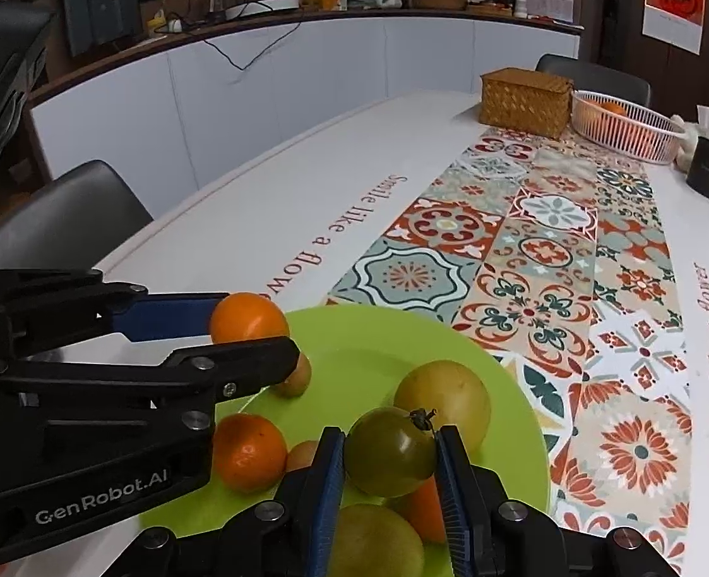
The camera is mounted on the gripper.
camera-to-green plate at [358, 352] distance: 24 cm
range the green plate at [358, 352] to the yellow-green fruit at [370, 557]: 13 cm
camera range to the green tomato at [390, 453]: 10 cm
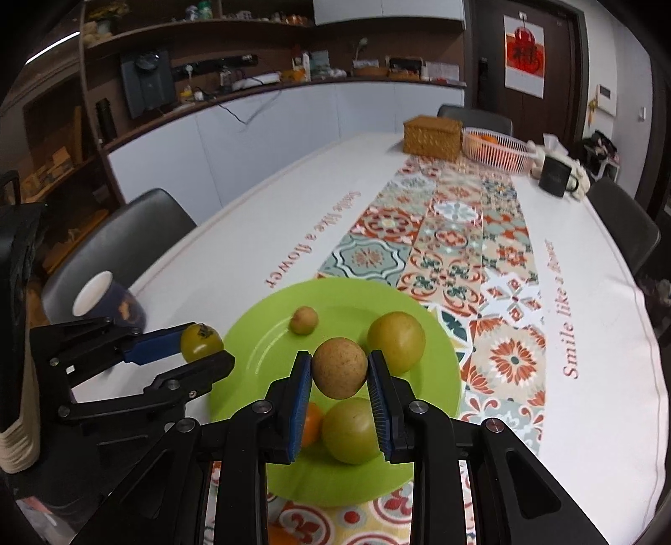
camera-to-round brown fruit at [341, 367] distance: 11 cm
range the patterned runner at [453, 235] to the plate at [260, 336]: 30 cm
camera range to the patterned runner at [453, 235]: 36 cm
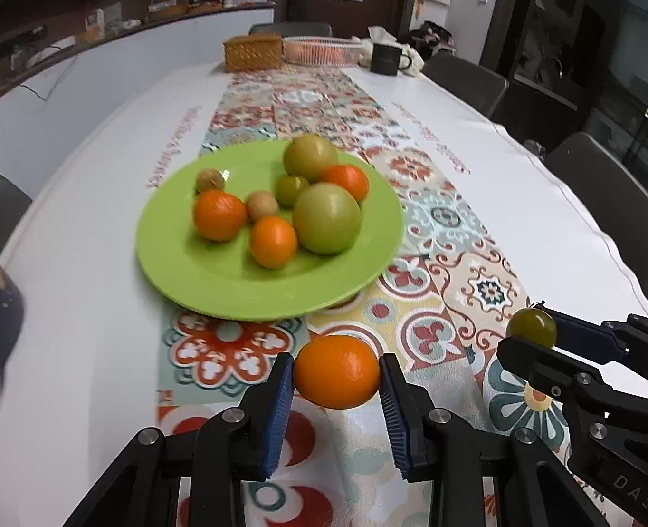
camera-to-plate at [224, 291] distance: 17 cm
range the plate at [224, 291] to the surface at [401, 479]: 15 cm
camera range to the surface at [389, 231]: 21 cm
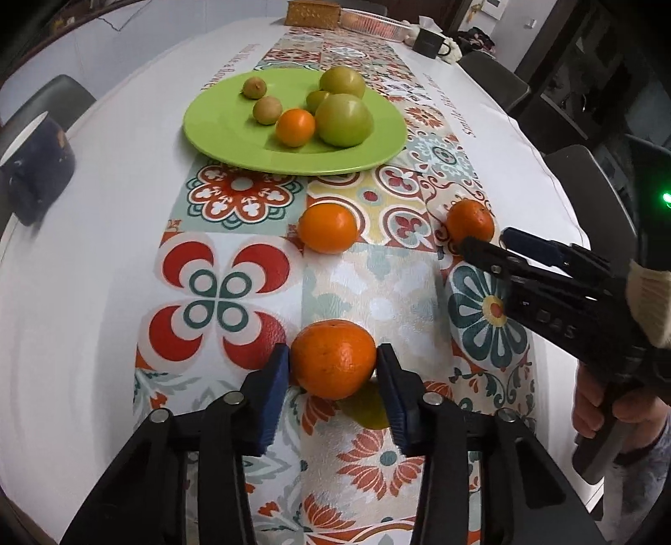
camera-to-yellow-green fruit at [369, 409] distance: 11 cm
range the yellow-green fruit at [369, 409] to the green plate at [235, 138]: 22 cm
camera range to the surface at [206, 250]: 15 cm
